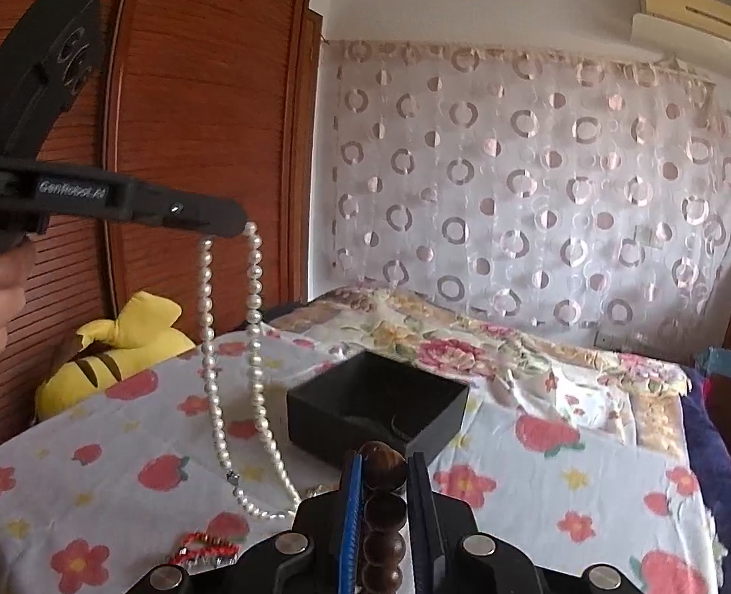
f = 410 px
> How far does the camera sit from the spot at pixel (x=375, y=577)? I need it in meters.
0.104
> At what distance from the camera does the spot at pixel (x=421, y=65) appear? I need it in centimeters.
200.2
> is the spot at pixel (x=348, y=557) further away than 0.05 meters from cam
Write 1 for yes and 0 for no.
1
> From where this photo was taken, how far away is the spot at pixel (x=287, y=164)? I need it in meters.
1.403
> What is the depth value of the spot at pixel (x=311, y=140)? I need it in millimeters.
2369
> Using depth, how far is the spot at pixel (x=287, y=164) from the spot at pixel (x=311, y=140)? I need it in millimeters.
1082
